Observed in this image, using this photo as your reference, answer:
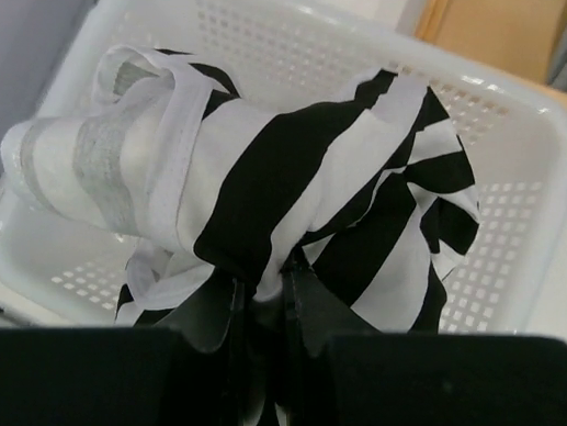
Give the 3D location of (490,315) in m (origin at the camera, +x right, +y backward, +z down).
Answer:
(0.138, -0.286, 0.068)

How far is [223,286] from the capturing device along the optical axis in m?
0.102

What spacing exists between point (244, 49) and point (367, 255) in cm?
26.0

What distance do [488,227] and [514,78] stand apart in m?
0.126

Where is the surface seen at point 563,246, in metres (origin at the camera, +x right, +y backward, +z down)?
(0.247, -0.379, 0.029)

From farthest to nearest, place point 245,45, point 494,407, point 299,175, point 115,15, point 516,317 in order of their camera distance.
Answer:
point 245,45, point 115,15, point 516,317, point 299,175, point 494,407

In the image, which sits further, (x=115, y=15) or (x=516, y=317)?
(x=115, y=15)

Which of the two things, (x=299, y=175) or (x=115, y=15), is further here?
(x=115, y=15)

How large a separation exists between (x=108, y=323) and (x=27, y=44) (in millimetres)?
301

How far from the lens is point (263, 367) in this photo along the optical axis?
0.113 meters

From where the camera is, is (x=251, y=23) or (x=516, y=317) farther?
(x=251, y=23)

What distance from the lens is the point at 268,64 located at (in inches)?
14.15

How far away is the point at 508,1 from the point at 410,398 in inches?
18.25

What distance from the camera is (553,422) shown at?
0.031 metres

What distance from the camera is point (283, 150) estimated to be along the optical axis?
13.1 centimetres

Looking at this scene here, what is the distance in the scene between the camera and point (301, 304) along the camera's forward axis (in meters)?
0.089

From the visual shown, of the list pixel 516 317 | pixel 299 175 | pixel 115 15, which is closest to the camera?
pixel 299 175

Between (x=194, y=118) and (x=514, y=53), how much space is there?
36.8 centimetres

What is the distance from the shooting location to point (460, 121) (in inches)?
12.91

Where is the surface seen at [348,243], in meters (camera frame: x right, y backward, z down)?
(0.023, -0.154, 0.011)

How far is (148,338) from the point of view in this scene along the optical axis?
4.0 centimetres

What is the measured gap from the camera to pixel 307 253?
0.152 meters

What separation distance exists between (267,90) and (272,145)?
0.917 ft
